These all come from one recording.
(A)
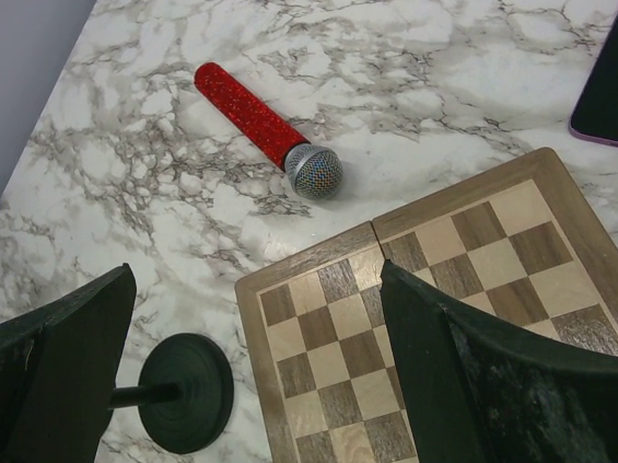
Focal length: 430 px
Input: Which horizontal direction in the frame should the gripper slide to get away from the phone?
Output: left
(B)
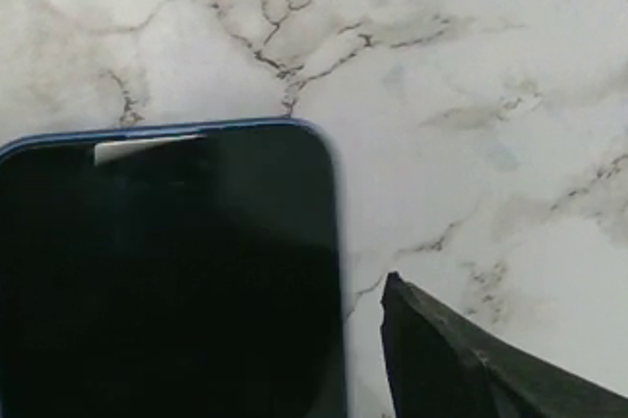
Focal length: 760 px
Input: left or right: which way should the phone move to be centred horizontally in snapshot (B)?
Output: right
